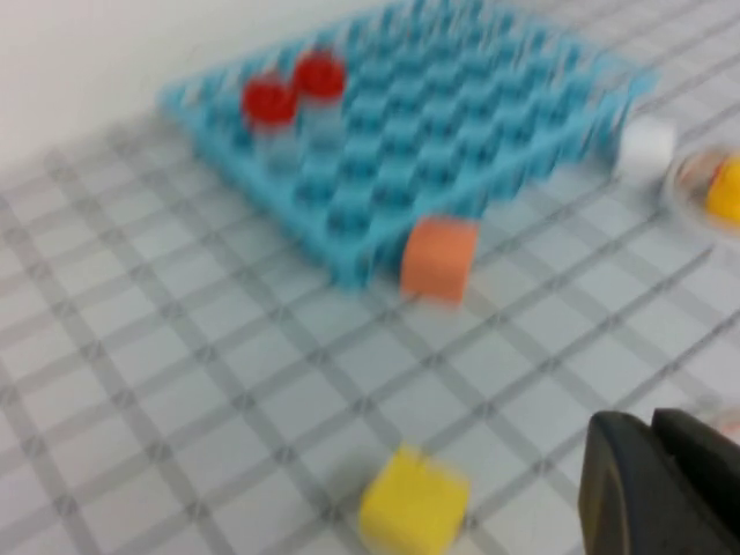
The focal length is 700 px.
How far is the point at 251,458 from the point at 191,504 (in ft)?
0.11

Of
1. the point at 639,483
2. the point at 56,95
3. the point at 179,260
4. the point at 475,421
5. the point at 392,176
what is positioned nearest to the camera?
the point at 639,483

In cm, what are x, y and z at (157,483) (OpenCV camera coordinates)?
(-10.4, 9.7, 34.3)

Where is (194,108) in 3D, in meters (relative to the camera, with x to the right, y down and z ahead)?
(-0.121, -0.120, 0.483)

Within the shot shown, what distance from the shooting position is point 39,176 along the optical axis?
514 millimetres

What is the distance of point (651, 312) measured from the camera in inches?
15.99

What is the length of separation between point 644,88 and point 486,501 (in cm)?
31.0

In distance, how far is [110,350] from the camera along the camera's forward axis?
0.40 m

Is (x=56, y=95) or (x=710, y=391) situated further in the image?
(x=56, y=95)

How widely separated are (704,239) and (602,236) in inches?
2.33

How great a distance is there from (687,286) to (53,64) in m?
0.43

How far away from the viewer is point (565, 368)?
0.38 meters

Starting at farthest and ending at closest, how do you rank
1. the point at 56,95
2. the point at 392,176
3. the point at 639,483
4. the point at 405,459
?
the point at 56,95, the point at 392,176, the point at 405,459, the point at 639,483

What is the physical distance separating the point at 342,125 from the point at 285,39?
20.3cm

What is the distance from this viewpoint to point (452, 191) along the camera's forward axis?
41.2 cm

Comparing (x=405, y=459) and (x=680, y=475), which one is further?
(x=405, y=459)

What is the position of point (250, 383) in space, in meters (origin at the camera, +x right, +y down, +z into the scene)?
(-0.066, 0.054, 0.382)

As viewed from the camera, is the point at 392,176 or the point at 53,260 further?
the point at 53,260

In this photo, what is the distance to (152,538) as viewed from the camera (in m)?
0.33

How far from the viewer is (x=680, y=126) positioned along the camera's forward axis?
528 mm

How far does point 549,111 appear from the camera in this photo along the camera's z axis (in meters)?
0.47

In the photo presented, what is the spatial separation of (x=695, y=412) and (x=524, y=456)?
0.09 m

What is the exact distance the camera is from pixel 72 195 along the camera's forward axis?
0.50 m
